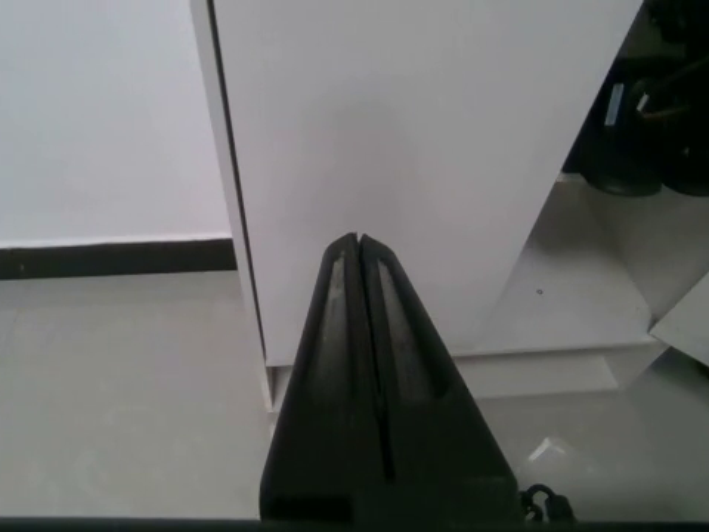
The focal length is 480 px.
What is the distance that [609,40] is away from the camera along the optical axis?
0.283 meters

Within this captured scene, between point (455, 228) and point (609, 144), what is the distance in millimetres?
139

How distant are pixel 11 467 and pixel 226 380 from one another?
27.1 cm

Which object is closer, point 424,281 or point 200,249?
point 424,281

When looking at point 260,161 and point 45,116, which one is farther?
point 45,116

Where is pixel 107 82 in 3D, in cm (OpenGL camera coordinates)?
(-27.0, 20.0, -50.6)

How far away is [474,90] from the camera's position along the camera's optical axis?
295 millimetres

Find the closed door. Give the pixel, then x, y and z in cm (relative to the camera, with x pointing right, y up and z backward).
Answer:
[409, 148], at (3.5, 7.7, -32.0)

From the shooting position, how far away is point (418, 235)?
15.12 inches

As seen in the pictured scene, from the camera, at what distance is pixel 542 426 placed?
62.9 cm

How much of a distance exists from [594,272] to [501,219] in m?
0.285

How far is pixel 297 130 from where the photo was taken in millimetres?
297

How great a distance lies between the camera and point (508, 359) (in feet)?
2.124

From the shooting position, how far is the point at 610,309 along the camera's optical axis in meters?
0.576

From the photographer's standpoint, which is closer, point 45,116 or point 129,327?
point 45,116

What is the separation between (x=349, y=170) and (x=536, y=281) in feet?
1.167

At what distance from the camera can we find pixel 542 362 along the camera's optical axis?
0.659 meters

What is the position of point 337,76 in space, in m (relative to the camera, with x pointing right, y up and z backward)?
(-0.010, 0.108, -0.275)
